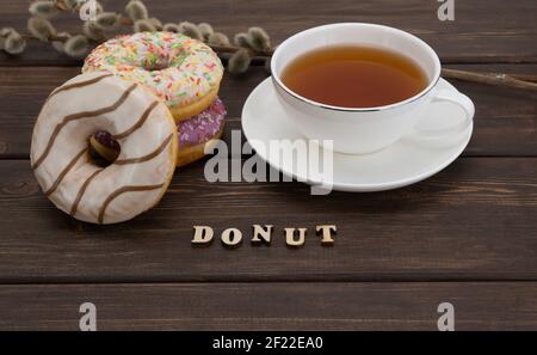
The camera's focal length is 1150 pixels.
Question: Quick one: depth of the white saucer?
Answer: 0.721 meters.

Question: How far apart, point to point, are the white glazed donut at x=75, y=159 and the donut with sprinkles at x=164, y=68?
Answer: roughly 0.103 meters

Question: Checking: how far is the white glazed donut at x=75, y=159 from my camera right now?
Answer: Approximately 0.699 meters.

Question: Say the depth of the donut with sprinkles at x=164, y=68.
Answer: About 0.767 meters.

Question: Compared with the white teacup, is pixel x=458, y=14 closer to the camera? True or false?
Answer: False.

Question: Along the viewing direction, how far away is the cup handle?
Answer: The depth is 0.725 meters.

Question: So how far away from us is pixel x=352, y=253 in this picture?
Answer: Around 0.678 meters.

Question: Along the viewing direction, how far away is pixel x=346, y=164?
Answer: About 0.723 meters from the camera.

